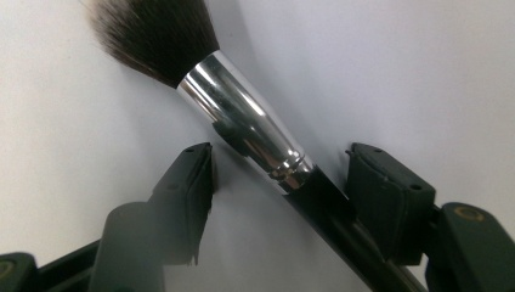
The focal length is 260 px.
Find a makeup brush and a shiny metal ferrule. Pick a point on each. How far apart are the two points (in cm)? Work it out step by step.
Makeup brush: pixel (154, 33), depth ≈ 7.2 cm
Shiny metal ferrule: pixel (213, 85), depth ≈ 7.9 cm
Difference in the image plane ≈ 2.0 cm
Depth difference = 7.9 - 7.2 = 0.7 cm
Straight-line distance = √(difference in the image plane² + depth difference²) = √(2.0² + 0.7²) = 2.1 cm
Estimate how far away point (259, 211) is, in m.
0.108
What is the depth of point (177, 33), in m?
0.073
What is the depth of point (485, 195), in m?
0.106
